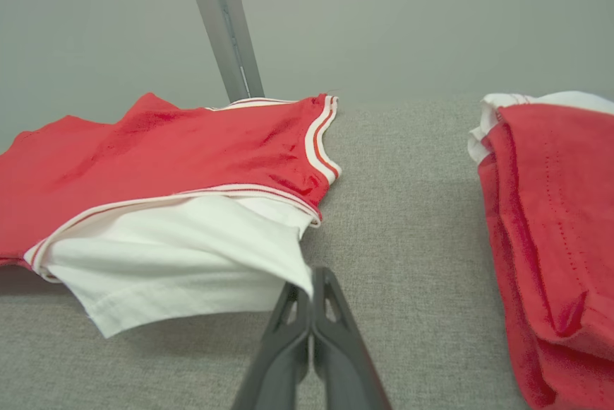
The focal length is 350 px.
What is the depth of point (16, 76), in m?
0.71
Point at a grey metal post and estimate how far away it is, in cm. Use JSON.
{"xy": [233, 48], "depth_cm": 62.8}
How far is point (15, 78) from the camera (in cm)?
71.0
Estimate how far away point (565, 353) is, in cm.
12.2
